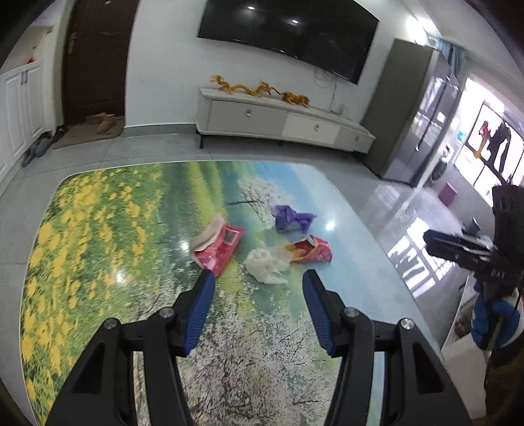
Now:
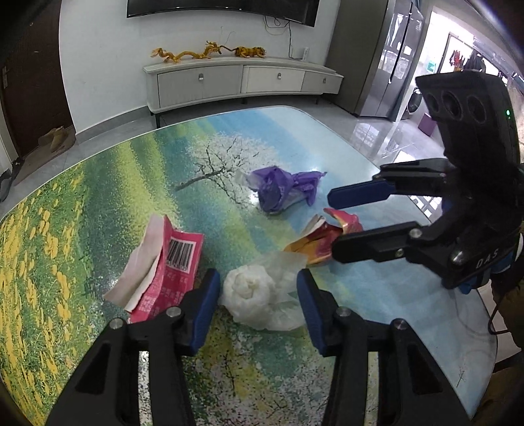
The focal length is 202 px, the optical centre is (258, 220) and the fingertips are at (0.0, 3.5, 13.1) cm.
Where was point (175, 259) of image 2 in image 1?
[226, 236]
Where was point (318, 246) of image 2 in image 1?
[301, 252]
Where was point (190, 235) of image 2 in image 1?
[236, 228]
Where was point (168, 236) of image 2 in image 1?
[226, 225]
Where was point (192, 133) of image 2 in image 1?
[241, 171]
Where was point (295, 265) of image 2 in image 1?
[285, 258]
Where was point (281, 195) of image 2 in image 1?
[287, 221]
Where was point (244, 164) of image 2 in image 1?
[270, 200]
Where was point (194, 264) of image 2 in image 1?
[235, 242]
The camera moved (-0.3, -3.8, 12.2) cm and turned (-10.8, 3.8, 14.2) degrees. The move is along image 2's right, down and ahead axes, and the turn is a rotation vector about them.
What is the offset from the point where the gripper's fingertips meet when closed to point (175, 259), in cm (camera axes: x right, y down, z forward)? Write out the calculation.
Match in image 1: (226, 236)
Lens distortion: small
Without the rotation = (226, 236) rotated by (10.8, -3.8, -14.2) degrees = (212, 207)
Parallax in y = 207 - 259 = -52 px
Pixels from centre = 207 - 220 = -13 px
Depth = (focal length × move down - pixels from centre × move ahead) / parallax = (202 × (-3.8) - (-13) × 12.2) / (-52) = (-767.6 - (-158.6)) / (-52) = -609 / (-52) = 11.7 cm
Right of the camera ≈ -5.3 cm
Down from the camera ≈ 2.4 cm
Offset = (right, down, depth) - fingertips = (-5.3, 2.4, 11.7) - (0.0, 3.5, 13.1) = (-5.3, -1.1, -1.4) cm
Would the fingertips close on that exact spot? no
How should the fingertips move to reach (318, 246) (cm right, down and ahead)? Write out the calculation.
Match in image 1: (301, 252)
Lens distortion: small
Without the rotation = (301, 252) rotated by (10.8, -3.8, -14.2) degrees = (289, 204)
Parallax in y = 204 - 246 = -42 px
Pixels from centre = 204 - 220 = -16 px
Depth = (focal length × move down - pixels from centre × move ahead) / parallax = (202 × (-3.8) - (-16) × 12.2) / (-42) = (-767.6 - (-195.2)) / (-42) = -572.4 / (-42) = 13.6 cm
Right of the camera ≈ 4.2 cm
Down from the camera ≈ 1.8 cm
Offset = (right, down, depth) - fingertips = (4.2, 1.8, 13.6) - (0.0, 3.5, 13.1) = (4.2, -1.7, 0.5) cm
Would the fingertips close on that exact spot? maybe
